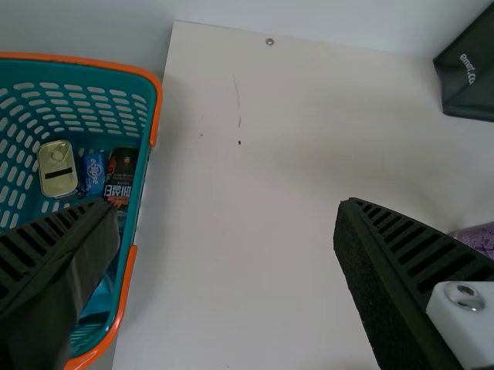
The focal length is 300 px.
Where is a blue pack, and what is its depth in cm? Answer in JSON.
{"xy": [93, 162], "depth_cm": 53.1}
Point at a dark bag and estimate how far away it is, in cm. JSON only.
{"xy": [464, 65], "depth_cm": 50.1}
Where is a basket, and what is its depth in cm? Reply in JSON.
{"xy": [100, 105], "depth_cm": 48.9}
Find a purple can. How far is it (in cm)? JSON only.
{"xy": [477, 237], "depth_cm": 38.7}
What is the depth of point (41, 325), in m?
0.069
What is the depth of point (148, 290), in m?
0.373
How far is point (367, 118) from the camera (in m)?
0.504
